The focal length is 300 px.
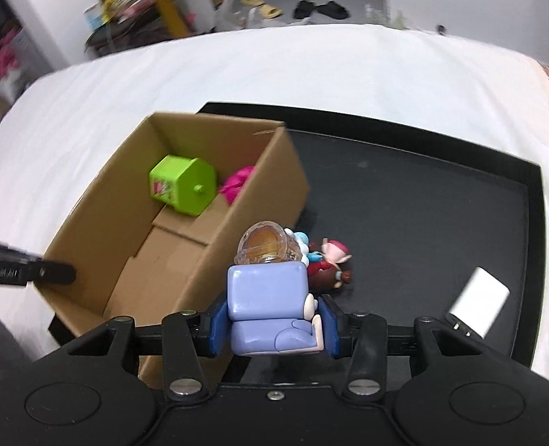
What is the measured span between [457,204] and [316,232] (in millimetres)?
145

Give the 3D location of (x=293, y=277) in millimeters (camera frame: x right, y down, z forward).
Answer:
(8, 24, 133)

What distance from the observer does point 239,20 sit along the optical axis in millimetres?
1358

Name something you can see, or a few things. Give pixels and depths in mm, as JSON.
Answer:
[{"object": "lilac toy", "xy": [269, 298], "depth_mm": 129}]

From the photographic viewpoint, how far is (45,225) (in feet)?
1.336

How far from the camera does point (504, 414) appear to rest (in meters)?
0.038

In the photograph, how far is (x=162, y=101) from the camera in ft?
1.652

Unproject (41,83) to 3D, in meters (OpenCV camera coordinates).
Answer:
(-1.032, -0.625, 0.950)

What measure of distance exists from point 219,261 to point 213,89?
392mm

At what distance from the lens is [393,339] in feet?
0.283

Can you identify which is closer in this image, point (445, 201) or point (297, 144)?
point (445, 201)

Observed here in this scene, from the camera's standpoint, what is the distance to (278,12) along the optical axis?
1619 millimetres

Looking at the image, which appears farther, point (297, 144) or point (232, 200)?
point (297, 144)

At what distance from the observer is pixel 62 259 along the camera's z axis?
226 mm

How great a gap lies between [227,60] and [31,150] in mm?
562

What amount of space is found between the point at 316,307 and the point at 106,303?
9.60 inches

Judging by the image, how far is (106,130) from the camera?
0.509m

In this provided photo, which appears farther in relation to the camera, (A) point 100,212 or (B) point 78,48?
(B) point 78,48
